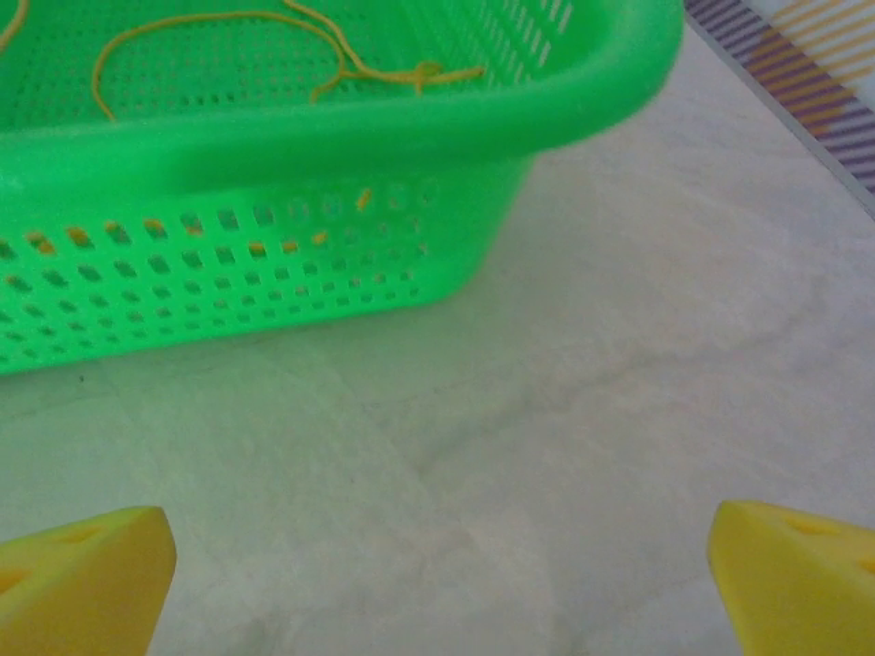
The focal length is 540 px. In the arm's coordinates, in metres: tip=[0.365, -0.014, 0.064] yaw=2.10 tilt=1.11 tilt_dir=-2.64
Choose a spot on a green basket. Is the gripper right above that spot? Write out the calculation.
Green basket: pixel (343, 138)
Spot straight below the gripper: (428, 597)
Offset right in the picture ≈ -0.018 m
Offset up in the picture ≈ 0.047 m
Picture right, in the arm's axes = (cos(yaw), sin(yaw)) = (cos(2.10), sin(2.10)) = (-0.505, 0.863)
Picture up, in the arm's axes = (-sin(yaw), cos(yaw)) = (-0.863, -0.505)
Move = offset right * picture right + offset up * picture up = -0.018 * (-0.505, 0.863) + 0.047 * (-0.863, -0.505) = (-0.031, -0.039) m
New position = tip + move = (0.365, -0.014) + (-0.031, -0.039) = (0.334, -0.053) m
Distance to move = sqrt((-0.031)^2 + (-0.039)^2) = 0.050 m
Lined up (within 0.02 m)? 0.050 >= 0.02, so no
